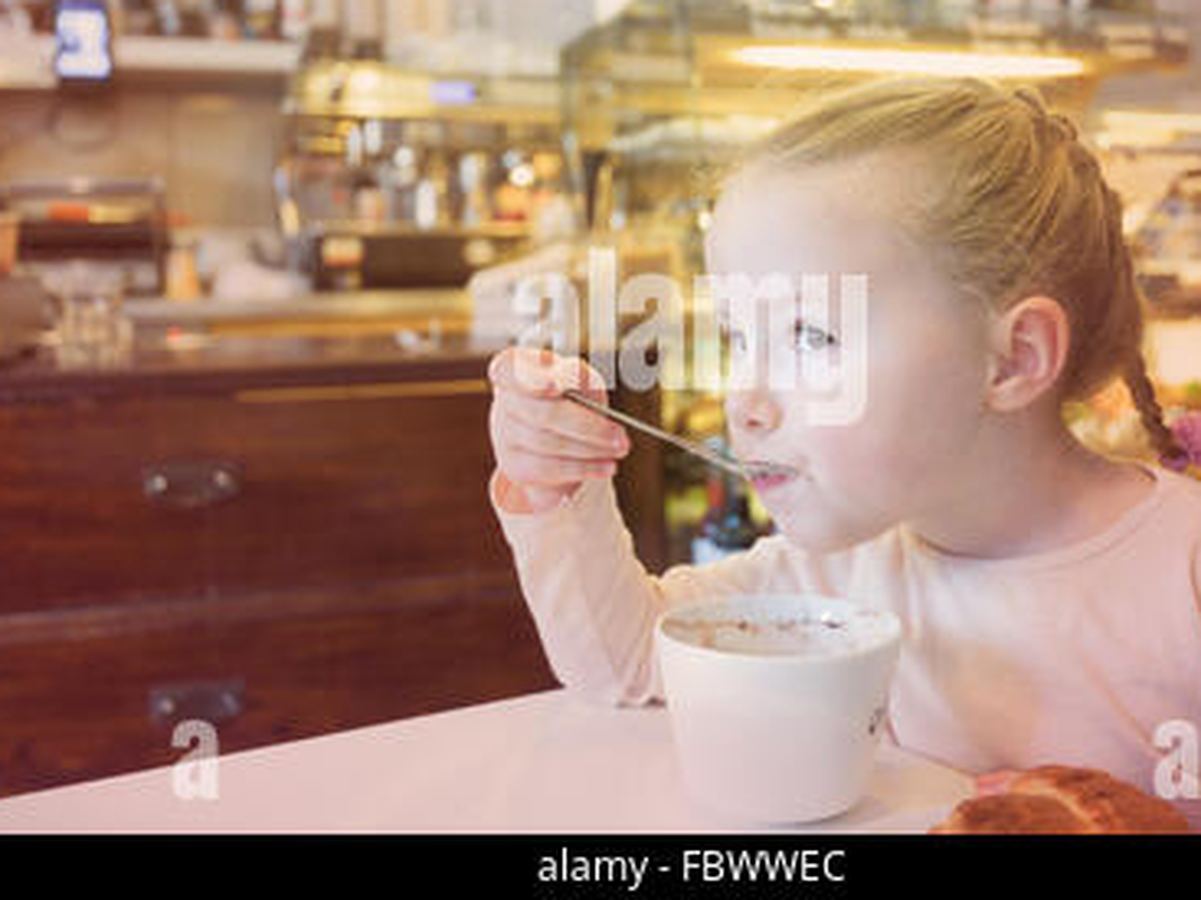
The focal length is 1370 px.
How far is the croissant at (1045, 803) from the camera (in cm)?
54.1
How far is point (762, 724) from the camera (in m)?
0.601
